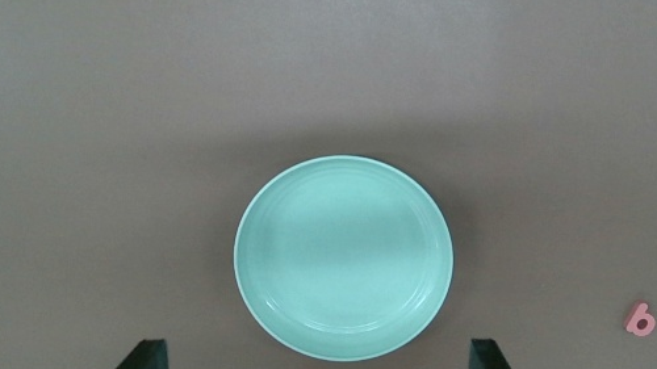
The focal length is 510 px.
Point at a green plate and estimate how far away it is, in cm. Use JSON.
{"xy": [343, 250], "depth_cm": 48.0}
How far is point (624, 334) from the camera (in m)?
0.498
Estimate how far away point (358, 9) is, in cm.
44.3
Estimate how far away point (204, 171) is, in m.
0.472
